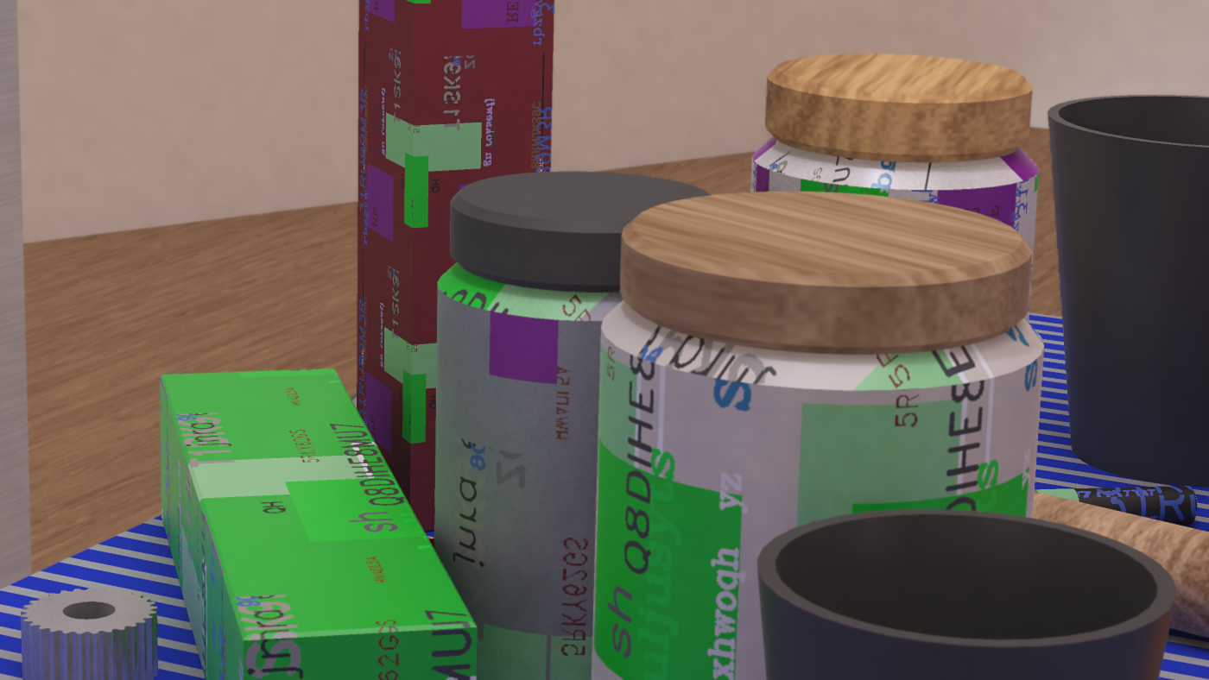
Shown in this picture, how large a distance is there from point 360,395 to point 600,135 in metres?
4.022

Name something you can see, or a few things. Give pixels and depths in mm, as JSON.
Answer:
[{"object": "jar", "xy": [794, 401], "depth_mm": 491}]

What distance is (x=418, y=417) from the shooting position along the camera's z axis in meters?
0.718

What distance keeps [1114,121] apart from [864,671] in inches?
17.13

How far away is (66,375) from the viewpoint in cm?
338.8

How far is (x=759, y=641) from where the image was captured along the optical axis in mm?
503

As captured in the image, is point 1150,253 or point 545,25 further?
point 1150,253

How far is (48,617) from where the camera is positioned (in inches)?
24.20

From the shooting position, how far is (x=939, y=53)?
524.3cm

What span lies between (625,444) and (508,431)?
70 millimetres

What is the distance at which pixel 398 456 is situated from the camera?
0.728 m

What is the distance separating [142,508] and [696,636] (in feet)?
7.991

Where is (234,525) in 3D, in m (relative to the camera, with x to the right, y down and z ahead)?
(-0.080, 0.040, 0.602)

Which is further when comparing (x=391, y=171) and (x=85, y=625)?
(x=391, y=171)

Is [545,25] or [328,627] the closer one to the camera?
[328,627]

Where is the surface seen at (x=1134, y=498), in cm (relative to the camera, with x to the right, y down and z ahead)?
(14.2, 4.3, 74.4)

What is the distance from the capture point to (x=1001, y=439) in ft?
1.660

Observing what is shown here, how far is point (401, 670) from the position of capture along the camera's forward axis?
54.6 cm
